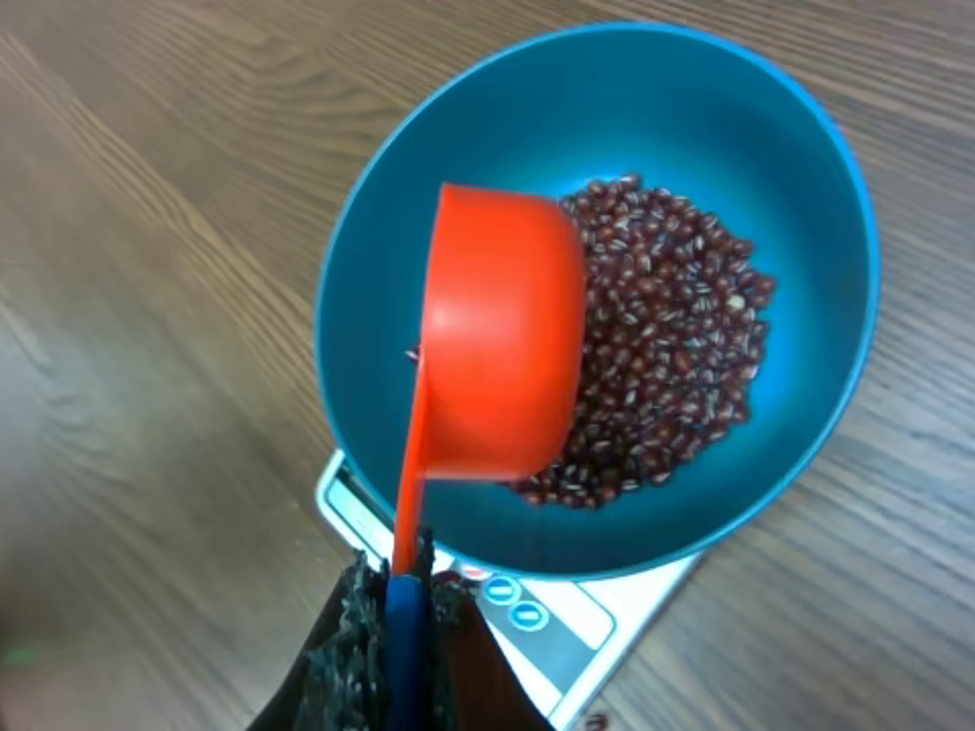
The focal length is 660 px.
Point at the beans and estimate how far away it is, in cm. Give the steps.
Position in the image: (669, 348)
Opposite edges: (626, 491), (676, 195)
Size in pixels = sqrt((676 - 626)^2 + (491 - 195)^2) = 300 px
Physical size ≈ 10.8 cm
Depth = focal length * physical size / size in pixels = 660 * 10.8 / 300 = 23.8 cm
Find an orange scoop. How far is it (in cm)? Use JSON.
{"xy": [500, 334], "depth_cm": 13.1}
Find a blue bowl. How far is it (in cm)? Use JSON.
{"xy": [427, 141], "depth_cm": 23.9}
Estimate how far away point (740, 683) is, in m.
0.24
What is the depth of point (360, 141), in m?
0.38
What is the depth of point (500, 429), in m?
0.14
